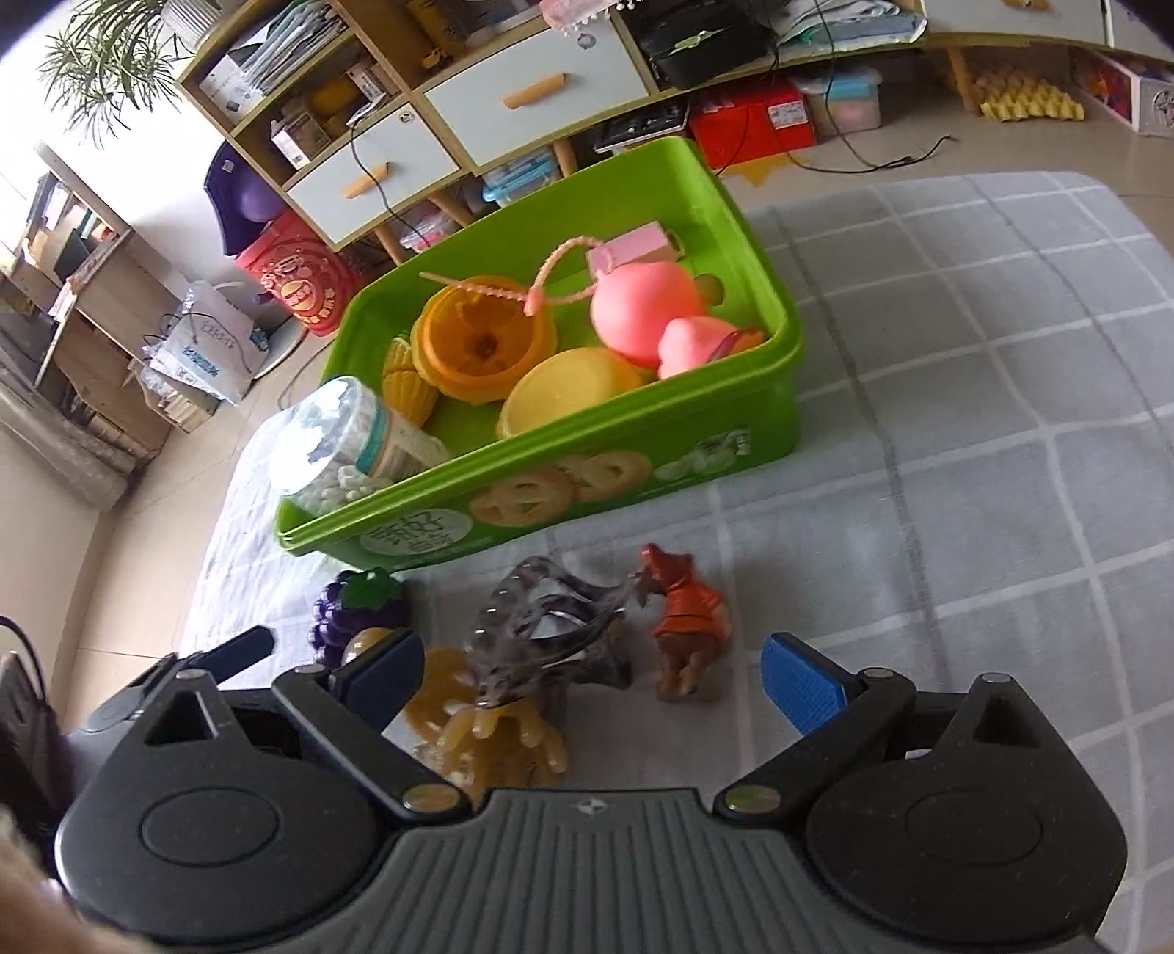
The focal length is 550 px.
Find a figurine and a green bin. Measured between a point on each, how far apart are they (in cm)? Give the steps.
Figurine: pixel (690, 634), depth ~ 17.9 cm
Green bin: pixel (719, 419), depth ~ 18.9 cm
Gap across the image ~ 7.5 cm
Depth gap = 18.9 - 17.9 = 1.0 cm
Straight-line distance = sqrt(gap across the image**2 + depth gap**2) = sqrt(7.5**2 + 1.0**2) = 7.6 cm
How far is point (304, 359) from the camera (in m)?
1.327
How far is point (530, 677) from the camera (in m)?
0.170
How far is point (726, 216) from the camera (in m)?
0.203
